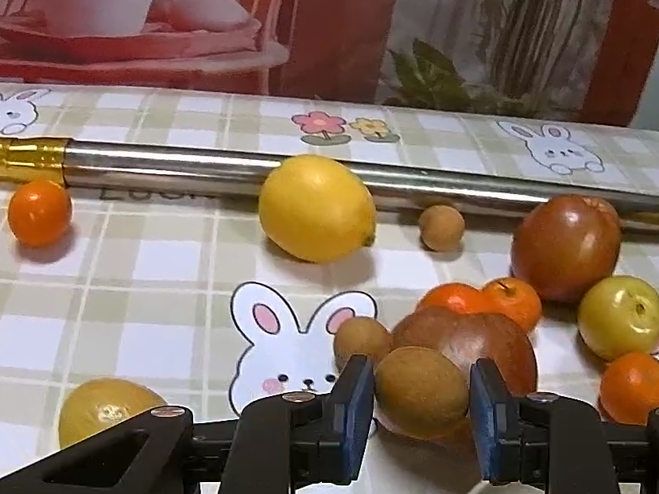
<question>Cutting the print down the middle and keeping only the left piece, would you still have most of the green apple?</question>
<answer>no</answer>
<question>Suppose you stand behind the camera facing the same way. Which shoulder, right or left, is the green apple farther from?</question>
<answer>left</answer>
